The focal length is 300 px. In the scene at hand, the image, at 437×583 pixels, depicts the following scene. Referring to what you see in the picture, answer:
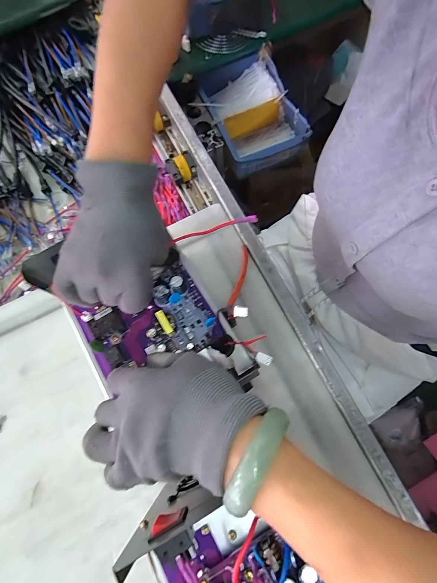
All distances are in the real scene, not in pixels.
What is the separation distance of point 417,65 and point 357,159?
61 mm

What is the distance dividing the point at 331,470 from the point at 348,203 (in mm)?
345

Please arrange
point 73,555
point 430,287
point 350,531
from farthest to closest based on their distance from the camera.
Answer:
1. point 73,555
2. point 430,287
3. point 350,531

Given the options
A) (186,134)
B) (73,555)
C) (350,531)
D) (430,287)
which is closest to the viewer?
(350,531)

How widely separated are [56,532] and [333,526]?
40.9cm

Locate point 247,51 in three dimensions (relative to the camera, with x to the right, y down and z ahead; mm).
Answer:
(60, -495, 610)

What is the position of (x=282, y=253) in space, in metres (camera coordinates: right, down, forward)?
(0.124, -0.073, 0.569)

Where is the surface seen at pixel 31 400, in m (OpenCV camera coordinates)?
(-0.281, 0.164, 0.444)

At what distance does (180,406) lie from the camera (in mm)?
204

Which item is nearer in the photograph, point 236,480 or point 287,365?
point 236,480

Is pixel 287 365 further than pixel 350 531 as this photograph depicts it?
Yes

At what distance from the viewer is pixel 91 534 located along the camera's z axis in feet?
1.278

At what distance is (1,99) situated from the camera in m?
0.644

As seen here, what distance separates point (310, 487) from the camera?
0.555ft

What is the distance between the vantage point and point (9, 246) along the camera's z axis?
58.2 cm

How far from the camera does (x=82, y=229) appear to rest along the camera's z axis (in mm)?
249

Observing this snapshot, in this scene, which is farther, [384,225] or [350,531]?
[384,225]

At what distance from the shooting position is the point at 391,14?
0.190 m

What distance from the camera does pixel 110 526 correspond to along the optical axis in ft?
1.266

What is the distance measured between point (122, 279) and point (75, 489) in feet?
1.128

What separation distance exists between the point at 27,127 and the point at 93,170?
1.854 feet

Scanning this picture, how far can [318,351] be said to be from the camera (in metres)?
0.429

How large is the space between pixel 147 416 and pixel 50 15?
0.929 m
